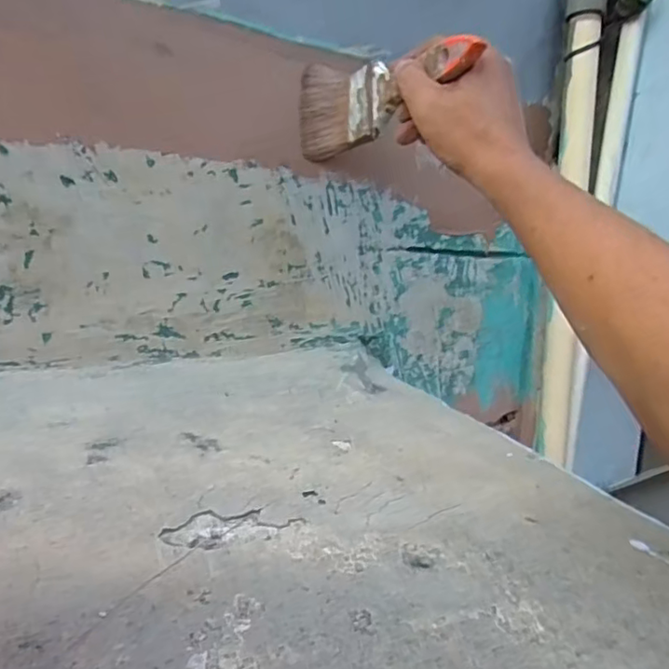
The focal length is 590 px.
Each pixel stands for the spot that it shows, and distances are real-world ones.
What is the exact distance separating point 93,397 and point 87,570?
0.20m

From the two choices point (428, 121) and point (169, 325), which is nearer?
point (428, 121)

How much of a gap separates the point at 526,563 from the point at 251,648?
0.14 m

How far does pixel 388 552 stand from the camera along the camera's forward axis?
0.29 metres

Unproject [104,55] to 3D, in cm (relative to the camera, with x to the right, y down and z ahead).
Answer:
(-17.8, -21.6, 46.0)

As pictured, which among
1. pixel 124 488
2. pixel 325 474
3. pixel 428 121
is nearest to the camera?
pixel 124 488

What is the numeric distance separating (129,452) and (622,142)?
0.60 meters

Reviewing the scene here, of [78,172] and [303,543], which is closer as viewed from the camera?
[303,543]

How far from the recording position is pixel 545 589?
0.889ft

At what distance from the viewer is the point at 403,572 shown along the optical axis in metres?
0.28

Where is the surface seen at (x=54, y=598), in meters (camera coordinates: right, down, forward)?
(-0.113, 0.107, 0.241)

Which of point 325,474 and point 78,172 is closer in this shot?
point 325,474

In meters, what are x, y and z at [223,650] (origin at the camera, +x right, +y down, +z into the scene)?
(-0.041, 0.115, 0.217)

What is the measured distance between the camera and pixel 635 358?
0.959 feet

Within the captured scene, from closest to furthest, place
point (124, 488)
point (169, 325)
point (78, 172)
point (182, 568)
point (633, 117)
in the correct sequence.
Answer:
point (182, 568) → point (124, 488) → point (78, 172) → point (169, 325) → point (633, 117)

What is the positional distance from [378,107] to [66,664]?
42.8 cm

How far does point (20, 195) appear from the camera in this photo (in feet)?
1.44

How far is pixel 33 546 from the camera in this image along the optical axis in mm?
270

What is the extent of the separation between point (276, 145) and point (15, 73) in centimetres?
20.7

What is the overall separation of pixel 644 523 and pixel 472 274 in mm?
377

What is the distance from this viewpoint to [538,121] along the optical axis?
68.8 cm

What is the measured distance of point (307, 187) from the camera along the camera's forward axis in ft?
1.81

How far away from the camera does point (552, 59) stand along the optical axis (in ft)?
2.20
